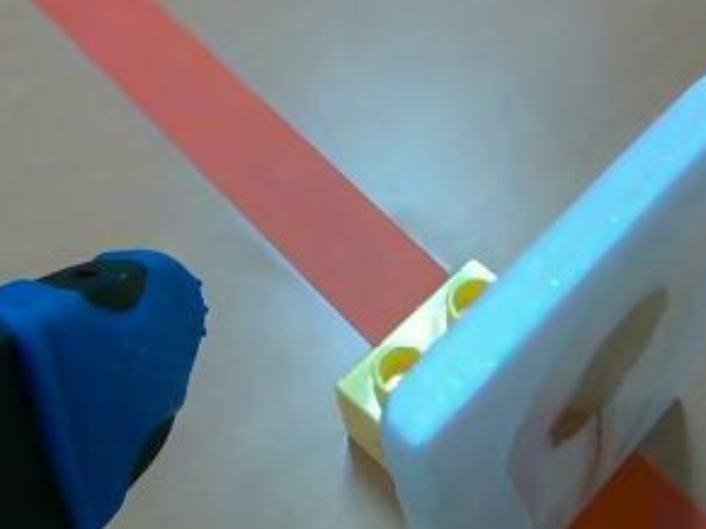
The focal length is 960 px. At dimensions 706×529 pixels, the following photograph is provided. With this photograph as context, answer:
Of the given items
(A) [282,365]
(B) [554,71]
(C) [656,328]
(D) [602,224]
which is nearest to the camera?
(D) [602,224]

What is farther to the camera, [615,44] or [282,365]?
[615,44]

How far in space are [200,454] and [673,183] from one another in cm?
9.9

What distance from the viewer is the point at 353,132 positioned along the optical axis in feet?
0.618

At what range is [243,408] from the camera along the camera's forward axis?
0.530 feet

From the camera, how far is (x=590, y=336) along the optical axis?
0.296ft

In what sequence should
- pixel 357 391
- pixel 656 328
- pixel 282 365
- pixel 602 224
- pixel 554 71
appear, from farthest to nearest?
pixel 554 71 → pixel 282 365 → pixel 357 391 → pixel 656 328 → pixel 602 224

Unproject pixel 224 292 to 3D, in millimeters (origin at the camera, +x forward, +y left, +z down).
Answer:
(173, 22, 5)

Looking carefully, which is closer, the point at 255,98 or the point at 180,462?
the point at 180,462

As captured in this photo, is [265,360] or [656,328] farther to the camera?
[265,360]

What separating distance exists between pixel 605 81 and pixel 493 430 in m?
0.124

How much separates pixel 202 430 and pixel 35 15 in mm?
102

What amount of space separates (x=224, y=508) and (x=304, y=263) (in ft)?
0.147

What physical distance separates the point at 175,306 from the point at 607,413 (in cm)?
5.4

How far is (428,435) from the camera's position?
0.074 metres

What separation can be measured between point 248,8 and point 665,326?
12.8 cm

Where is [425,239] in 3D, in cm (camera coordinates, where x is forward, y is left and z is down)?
(17.5, -1.4, -0.5)

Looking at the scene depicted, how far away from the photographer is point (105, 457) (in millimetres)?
102

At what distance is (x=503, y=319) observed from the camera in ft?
0.256

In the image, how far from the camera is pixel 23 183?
18.8cm

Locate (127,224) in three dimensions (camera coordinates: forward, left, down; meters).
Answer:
(0.182, 0.040, -0.007)

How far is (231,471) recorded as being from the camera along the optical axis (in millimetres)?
156

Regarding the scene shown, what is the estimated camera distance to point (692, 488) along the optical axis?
0.147 meters
